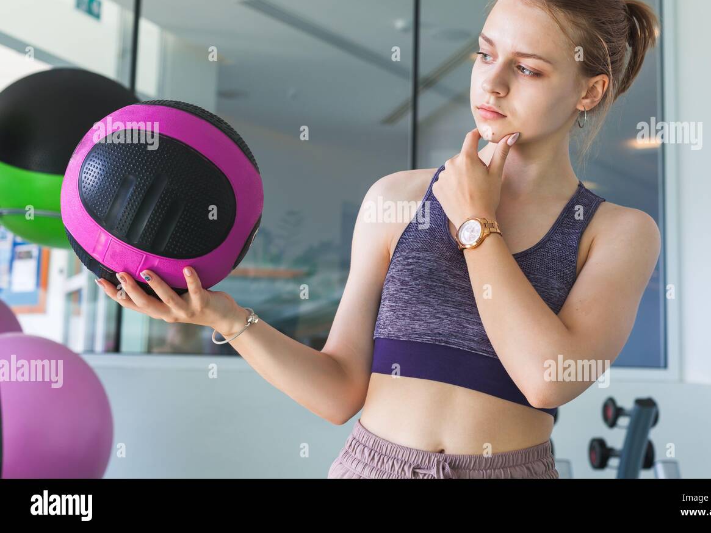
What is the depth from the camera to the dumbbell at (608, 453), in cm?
235.9
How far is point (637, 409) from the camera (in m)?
2.514
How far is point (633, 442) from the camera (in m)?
2.412
